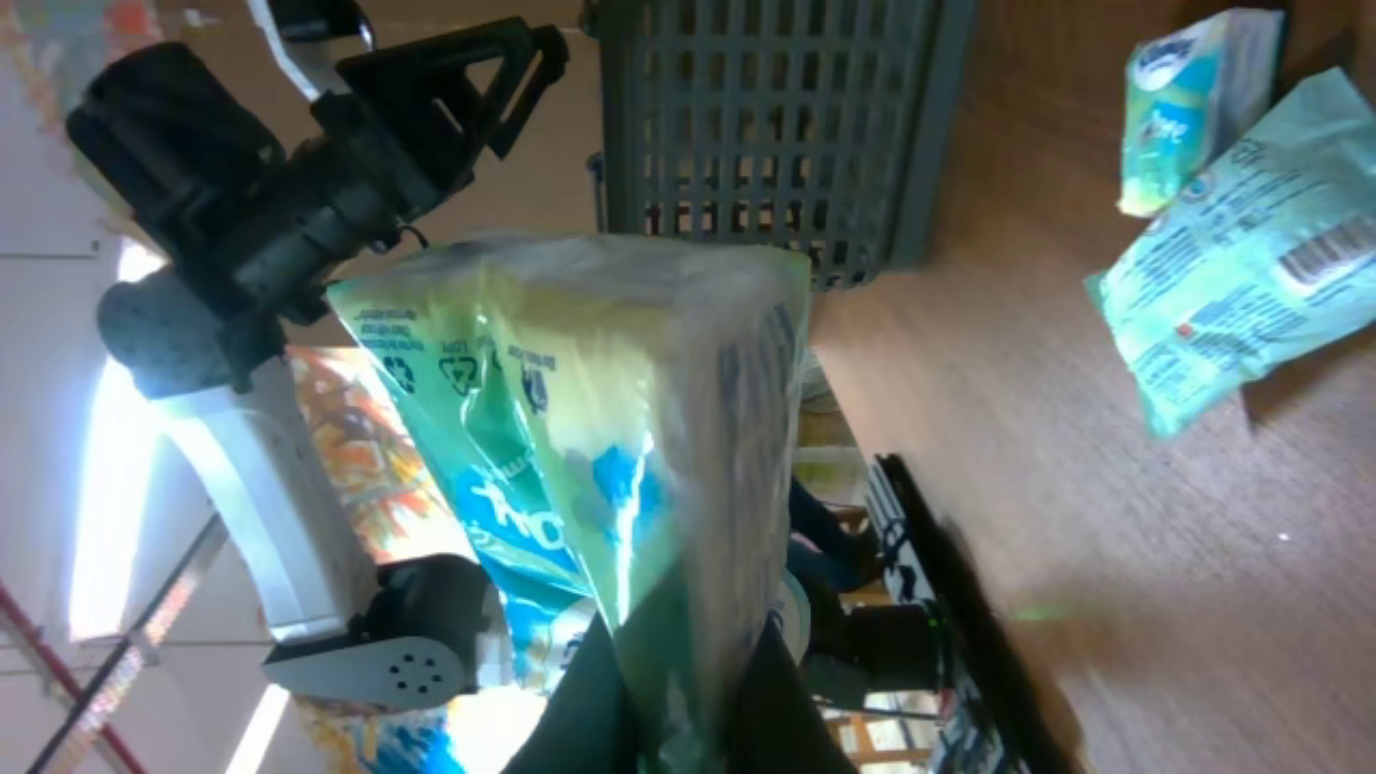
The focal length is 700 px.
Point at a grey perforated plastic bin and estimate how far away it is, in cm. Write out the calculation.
Location: (781, 97)
Endpoints: (605, 145), (942, 145)
Size in the image = 942 - 605 = 337 px
True size ≈ 27.3 cm
Distance from the camera = focal length * true size / size in the image = 700 * 27.3 / 337 = 56.7 cm
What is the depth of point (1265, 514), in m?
0.28
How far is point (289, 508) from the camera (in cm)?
42.6
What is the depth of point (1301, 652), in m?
0.27
